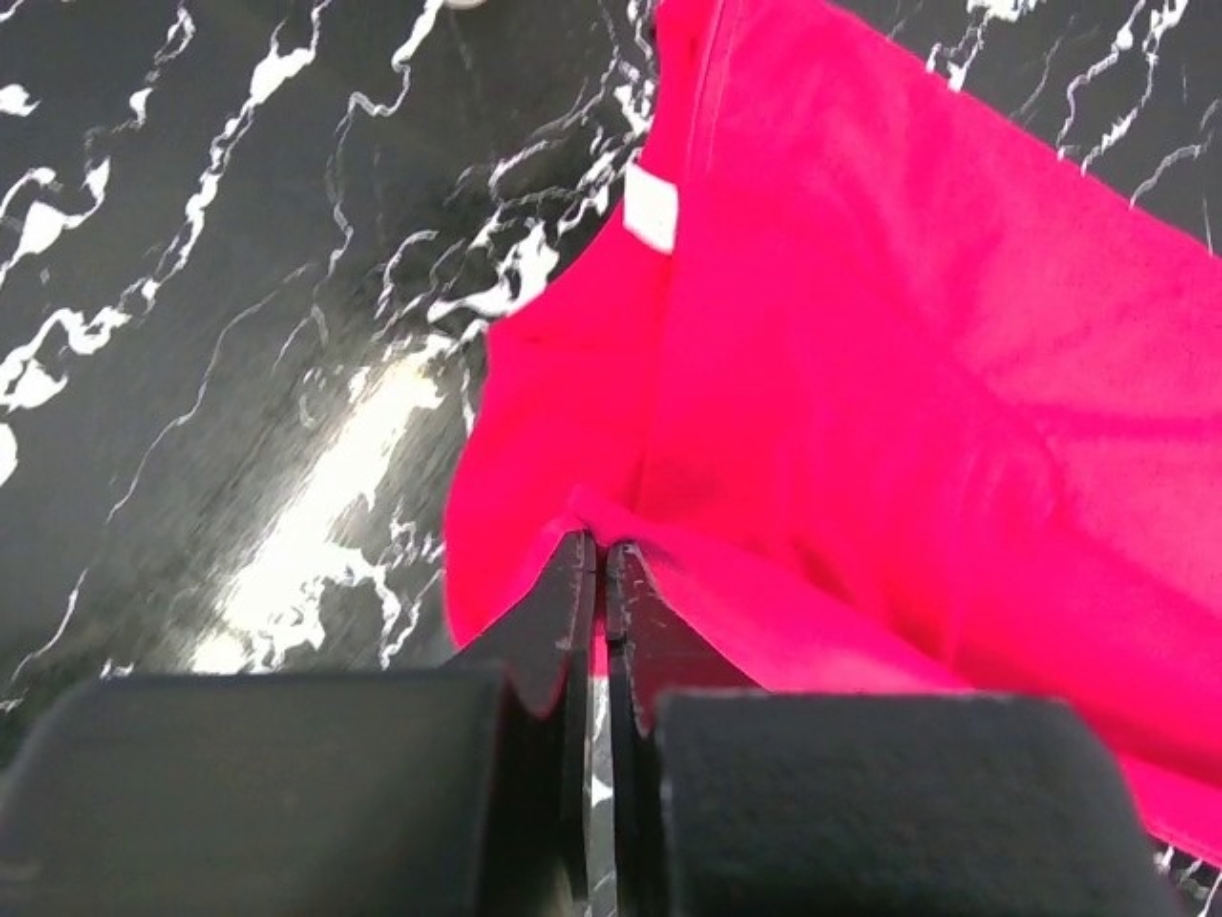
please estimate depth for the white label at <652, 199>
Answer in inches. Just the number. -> 11.6
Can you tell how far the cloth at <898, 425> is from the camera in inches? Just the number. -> 12.0
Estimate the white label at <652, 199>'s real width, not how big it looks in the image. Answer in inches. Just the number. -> 0.8
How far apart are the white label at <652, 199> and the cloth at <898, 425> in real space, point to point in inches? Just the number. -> 5.3
